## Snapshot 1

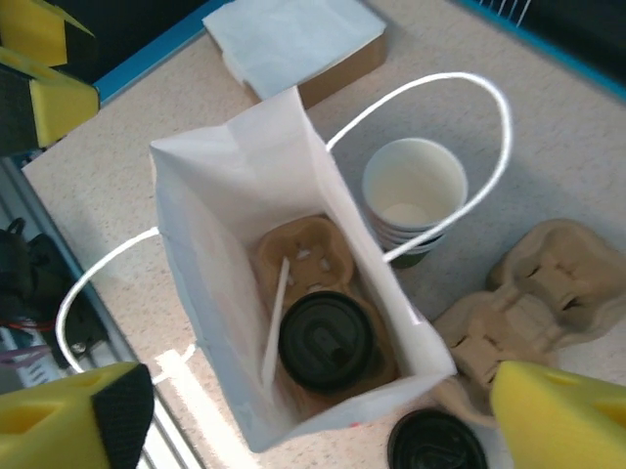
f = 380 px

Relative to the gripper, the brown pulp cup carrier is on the right.
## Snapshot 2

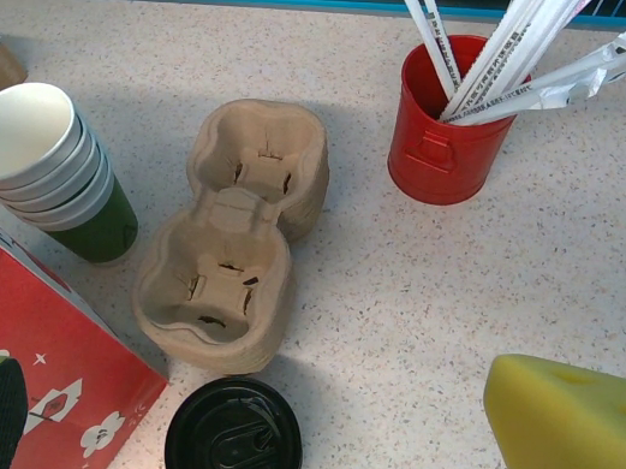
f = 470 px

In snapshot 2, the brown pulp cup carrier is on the left.
